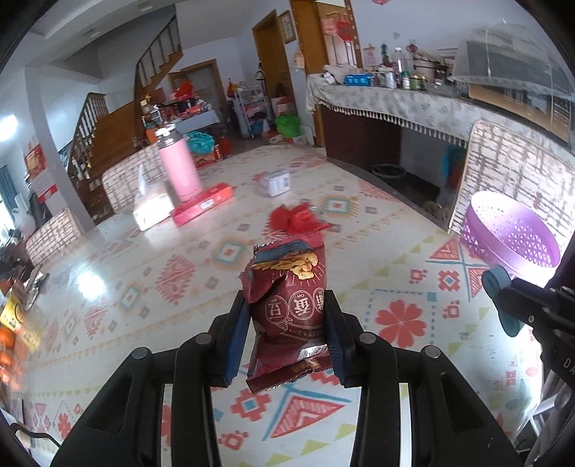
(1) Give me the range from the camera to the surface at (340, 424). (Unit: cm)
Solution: roughly 13.0 cm
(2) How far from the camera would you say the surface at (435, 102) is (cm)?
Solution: roughly 67.4 cm
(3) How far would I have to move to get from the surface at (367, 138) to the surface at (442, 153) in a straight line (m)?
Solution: roughly 0.602 m
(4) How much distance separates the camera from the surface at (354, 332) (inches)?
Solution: roughly 3.1 in
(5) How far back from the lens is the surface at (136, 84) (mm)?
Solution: roughly 2514 mm
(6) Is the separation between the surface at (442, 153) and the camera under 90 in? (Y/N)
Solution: Y
